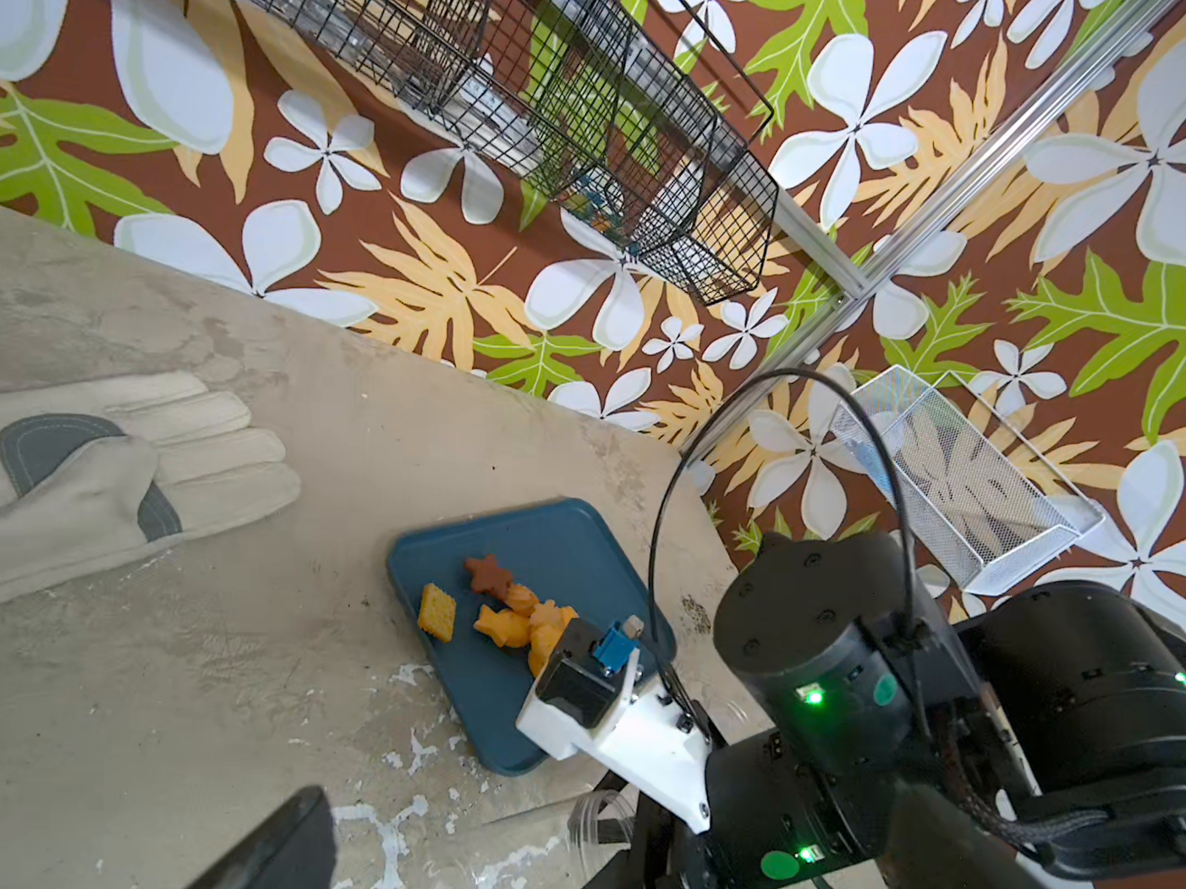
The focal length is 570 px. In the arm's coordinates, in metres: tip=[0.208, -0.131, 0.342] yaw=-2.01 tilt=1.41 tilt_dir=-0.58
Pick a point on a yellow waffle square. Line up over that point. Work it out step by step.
Yellow waffle square: at (438, 610)
Going straight down, the gripper lands: below the picture
Gap right in the picture ≈ 0.053 m
Gap up in the picture ≈ 0.277 m
Picture right, in the arm's axes = (cos(yaw), sin(yaw)) = (cos(-2.01), sin(-2.01)) = (-0.425, -0.905)
Picture up, in the arm's axes = (-sin(yaw), cos(yaw)) = (0.905, -0.425)
Move = gap right × picture right + gap up × picture up = 0.053 × (-0.425, -0.905) + 0.277 × (0.905, -0.425) = (0.228, -0.166) m
Target = tip + move = (0.208, -0.131) + (0.228, -0.166) = (0.436, -0.297) m
Length of the move = √(0.228² + (-0.166)²) = 0.282 m
Lined up already (within 0.02 m)? 0.282 ≥ 0.02, so no
